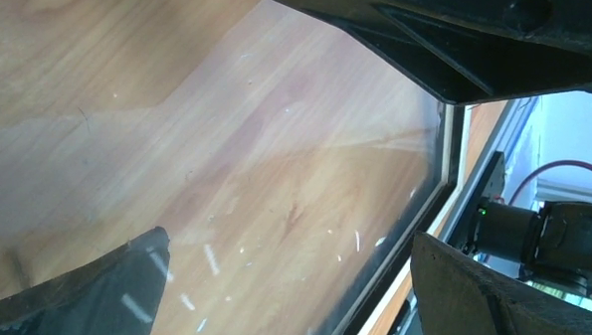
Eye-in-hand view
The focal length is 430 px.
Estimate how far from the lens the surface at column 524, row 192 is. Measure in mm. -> 664 mm
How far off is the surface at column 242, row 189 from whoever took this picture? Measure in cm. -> 20.9 cm
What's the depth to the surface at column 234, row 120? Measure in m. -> 0.197 m
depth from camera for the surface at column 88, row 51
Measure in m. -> 0.142 m
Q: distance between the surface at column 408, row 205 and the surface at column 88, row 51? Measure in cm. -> 28.2 cm
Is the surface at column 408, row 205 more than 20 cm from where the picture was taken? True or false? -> true
